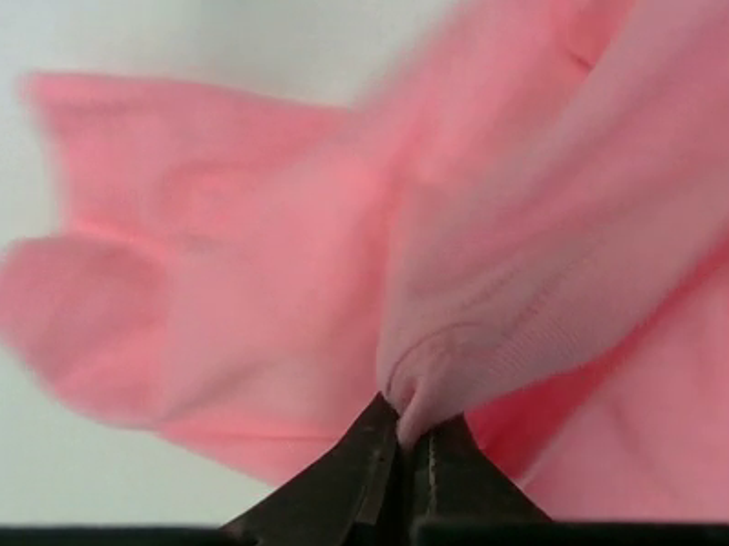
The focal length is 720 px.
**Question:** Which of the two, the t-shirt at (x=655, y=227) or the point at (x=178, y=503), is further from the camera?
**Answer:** The point at (x=178, y=503).

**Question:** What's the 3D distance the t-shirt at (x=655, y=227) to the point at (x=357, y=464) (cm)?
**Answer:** 11.3cm.

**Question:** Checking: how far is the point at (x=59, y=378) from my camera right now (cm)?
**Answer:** 24.1cm.

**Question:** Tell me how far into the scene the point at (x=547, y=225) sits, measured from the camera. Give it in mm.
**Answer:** 178mm.

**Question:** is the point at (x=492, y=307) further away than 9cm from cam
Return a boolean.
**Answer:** True

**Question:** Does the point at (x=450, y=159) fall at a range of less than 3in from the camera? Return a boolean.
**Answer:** False

